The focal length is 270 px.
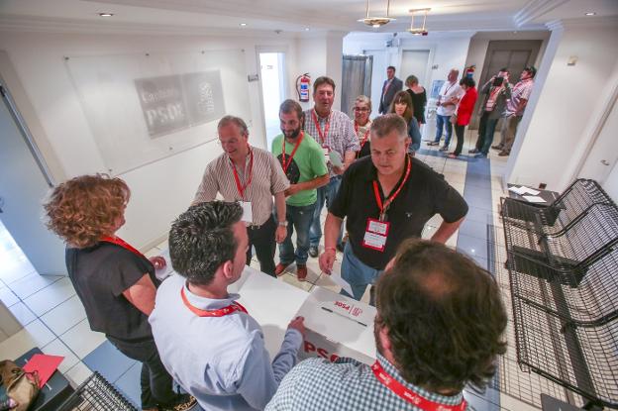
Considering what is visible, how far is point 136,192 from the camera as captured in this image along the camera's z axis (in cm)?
333

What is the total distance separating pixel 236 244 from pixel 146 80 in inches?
126

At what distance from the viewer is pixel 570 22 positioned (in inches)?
138

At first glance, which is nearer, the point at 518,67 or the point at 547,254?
the point at 547,254

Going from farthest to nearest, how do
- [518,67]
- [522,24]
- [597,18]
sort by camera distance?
[518,67] > [522,24] > [597,18]

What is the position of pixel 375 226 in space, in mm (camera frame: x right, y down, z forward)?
(432, 135, 1759)

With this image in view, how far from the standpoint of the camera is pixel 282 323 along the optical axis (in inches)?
57.0

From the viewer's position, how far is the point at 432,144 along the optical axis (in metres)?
7.17

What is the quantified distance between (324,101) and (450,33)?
5.75 meters

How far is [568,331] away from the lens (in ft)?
7.22

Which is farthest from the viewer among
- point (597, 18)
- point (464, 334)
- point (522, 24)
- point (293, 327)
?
point (522, 24)

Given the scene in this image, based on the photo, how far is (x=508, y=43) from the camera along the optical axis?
7441mm

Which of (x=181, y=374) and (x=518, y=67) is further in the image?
(x=518, y=67)

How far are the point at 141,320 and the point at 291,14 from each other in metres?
3.68

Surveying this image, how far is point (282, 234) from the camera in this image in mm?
2342

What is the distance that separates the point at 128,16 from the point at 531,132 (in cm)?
539

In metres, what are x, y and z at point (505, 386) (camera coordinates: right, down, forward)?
(1.45, 1.33, 2.00)

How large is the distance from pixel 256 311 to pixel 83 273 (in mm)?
819

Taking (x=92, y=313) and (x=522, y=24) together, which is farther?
(x=522, y=24)

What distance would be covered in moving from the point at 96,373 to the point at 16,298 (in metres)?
2.18

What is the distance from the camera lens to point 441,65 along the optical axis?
7008 millimetres

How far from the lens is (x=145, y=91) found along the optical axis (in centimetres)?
323

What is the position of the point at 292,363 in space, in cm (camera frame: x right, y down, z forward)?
(-7, 65, 112)
